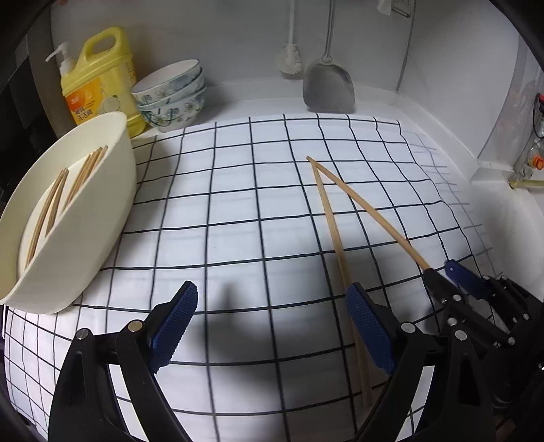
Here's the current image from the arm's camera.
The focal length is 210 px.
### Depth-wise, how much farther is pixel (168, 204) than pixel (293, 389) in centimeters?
8.7 cm

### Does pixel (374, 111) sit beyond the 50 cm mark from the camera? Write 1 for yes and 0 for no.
0

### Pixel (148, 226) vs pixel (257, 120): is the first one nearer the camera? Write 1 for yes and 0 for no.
1

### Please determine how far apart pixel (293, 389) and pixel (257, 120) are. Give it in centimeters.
29.6 cm

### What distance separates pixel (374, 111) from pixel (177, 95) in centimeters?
36.9 cm

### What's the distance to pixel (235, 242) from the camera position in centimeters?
17.3 cm

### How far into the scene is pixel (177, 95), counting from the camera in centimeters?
22.6 cm

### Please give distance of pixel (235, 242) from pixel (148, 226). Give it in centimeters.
9.2 cm

